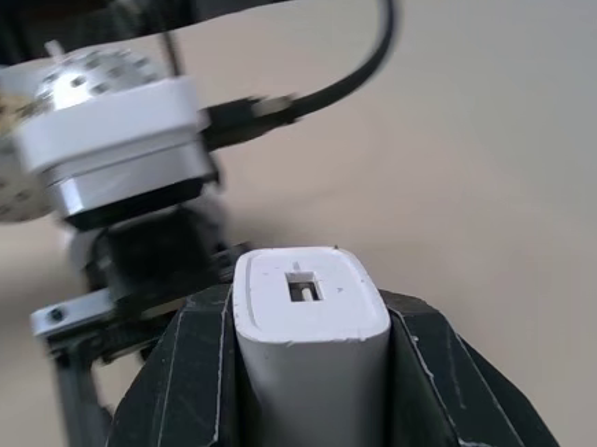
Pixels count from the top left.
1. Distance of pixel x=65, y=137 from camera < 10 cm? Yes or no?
no
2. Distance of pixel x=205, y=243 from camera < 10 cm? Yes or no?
no
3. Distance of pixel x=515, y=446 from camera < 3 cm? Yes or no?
no
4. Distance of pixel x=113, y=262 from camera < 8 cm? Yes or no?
no
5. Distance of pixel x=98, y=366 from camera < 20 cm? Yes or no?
no
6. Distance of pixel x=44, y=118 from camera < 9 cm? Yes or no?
no
